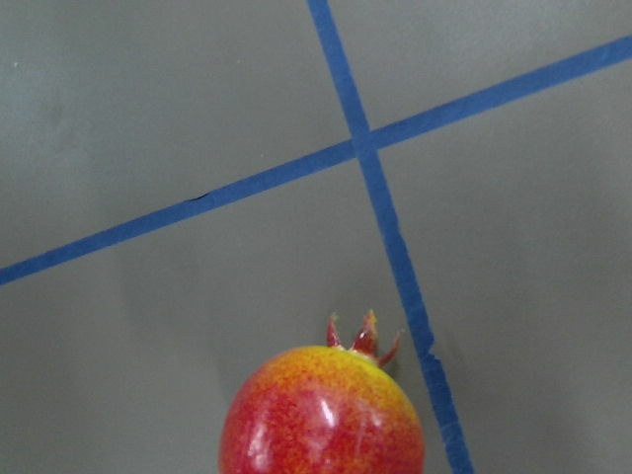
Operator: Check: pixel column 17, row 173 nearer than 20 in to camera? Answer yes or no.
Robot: yes
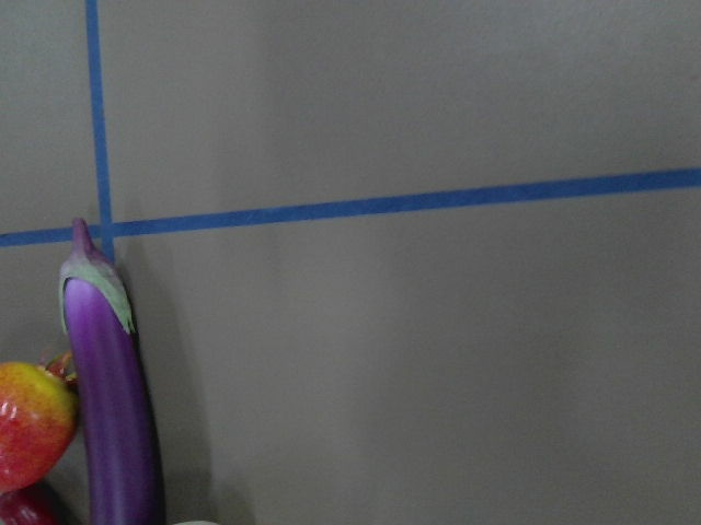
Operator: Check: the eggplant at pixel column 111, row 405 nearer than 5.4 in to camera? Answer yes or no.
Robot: no
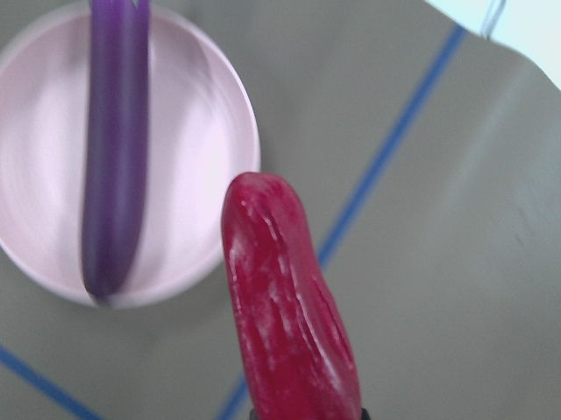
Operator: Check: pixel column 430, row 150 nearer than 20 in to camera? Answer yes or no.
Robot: yes
